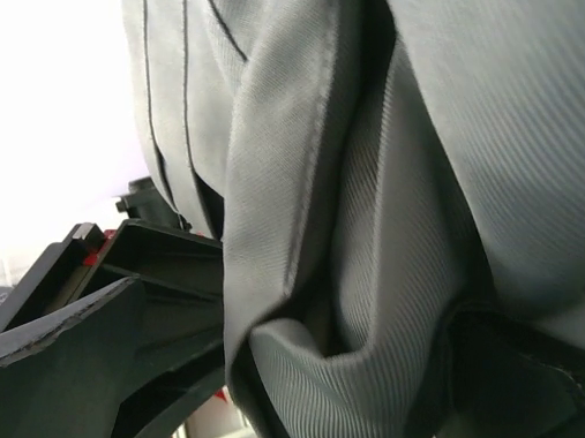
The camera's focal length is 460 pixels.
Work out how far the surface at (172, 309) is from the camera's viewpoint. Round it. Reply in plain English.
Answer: The estimated depth of the surface at (172, 309) from the camera is 7 in.
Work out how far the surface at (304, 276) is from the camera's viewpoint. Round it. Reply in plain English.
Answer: The estimated depth of the surface at (304, 276) from the camera is 4 in.
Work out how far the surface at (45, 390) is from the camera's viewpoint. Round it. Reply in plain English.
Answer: The estimated depth of the surface at (45, 390) from the camera is 3 in.
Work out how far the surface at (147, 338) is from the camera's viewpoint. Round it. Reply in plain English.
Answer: The estimated depth of the surface at (147, 338) from the camera is 6 in.
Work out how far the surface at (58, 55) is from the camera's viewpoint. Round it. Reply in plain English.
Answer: The estimated depth of the surface at (58, 55) from the camera is 28 in.
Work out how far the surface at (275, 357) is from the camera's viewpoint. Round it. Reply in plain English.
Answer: The estimated depth of the surface at (275, 357) from the camera is 4 in.
